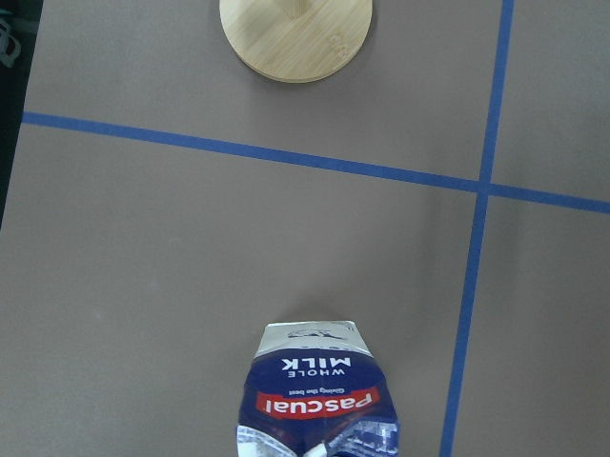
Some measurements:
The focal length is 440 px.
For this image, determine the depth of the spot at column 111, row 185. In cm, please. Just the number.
37.5
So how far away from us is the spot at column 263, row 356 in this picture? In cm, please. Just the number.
25.4
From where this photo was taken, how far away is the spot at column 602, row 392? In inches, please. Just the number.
14.7
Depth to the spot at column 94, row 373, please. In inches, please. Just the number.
14.5
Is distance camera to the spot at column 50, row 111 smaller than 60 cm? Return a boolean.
true
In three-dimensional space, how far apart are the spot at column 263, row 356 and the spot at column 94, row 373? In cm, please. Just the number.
19.5
